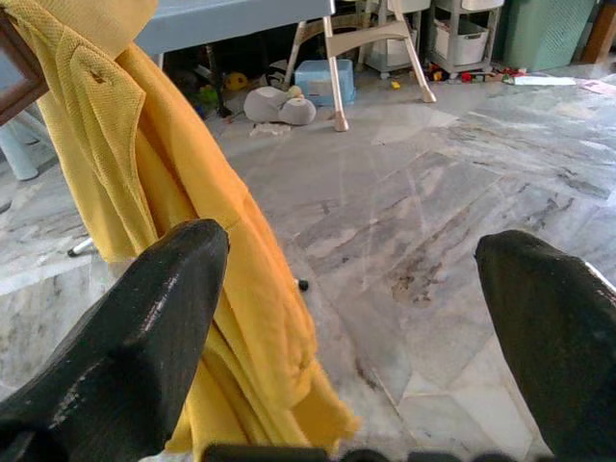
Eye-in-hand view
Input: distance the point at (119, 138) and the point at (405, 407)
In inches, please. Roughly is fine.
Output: 34
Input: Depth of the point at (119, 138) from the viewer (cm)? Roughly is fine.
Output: 18
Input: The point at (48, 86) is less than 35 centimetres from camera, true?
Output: Yes.
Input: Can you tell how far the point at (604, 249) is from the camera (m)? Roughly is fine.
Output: 1.16
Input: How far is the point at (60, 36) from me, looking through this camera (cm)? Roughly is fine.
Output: 16
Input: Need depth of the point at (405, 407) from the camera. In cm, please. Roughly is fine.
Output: 86
